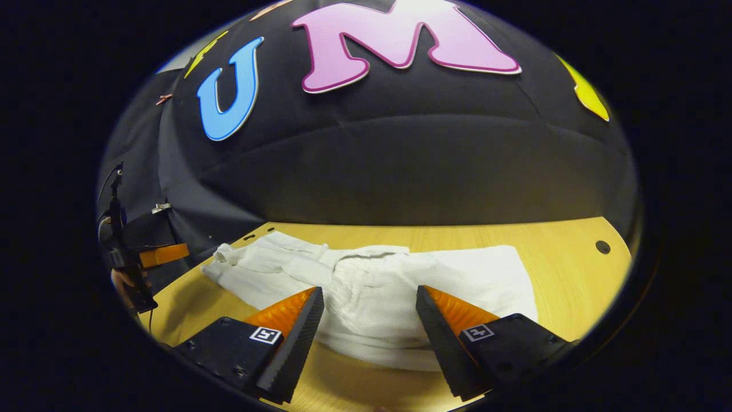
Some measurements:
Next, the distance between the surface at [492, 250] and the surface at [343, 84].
36.3 cm
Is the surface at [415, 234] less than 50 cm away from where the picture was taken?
Yes
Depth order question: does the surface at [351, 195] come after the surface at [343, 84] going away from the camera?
Yes
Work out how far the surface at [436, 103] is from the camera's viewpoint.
21.0 cm
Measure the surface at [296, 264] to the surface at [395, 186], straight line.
25.2 cm
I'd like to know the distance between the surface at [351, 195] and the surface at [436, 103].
25.8 cm
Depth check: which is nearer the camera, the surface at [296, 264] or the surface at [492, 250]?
The surface at [492, 250]
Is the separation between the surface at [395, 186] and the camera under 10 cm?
No
